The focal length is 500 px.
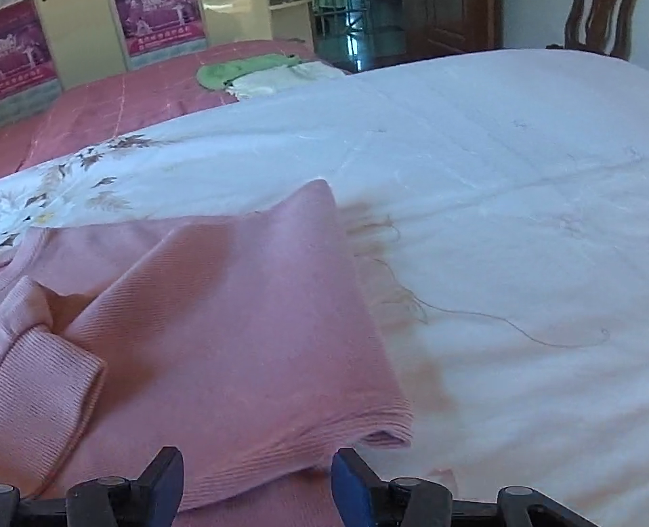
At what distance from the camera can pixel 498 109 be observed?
0.45 meters

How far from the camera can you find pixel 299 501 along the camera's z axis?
17.4cm

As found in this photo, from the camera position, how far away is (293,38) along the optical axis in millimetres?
2713

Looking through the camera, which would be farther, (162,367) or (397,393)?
(162,367)

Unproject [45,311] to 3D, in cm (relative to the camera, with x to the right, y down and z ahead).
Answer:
(-14.4, 2.2, 23.4)

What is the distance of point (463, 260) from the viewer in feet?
0.93

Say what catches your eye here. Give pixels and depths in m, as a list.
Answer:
- white bedspread (562, 221): 0.307 m

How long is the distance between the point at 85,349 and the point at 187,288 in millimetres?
66

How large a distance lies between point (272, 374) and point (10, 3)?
2541 mm

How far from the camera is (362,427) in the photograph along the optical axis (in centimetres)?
17.7

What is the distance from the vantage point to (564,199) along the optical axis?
32.7 centimetres

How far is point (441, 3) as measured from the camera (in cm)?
287.7

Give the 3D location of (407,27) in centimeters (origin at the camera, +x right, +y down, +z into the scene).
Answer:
(62.7, -169.7, 332.0)

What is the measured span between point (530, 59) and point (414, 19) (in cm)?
301.6

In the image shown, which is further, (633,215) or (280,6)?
(280,6)

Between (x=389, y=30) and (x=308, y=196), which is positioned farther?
(x=389, y=30)

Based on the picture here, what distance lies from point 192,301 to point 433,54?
3.31 m

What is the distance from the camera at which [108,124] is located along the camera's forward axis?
4.299 ft
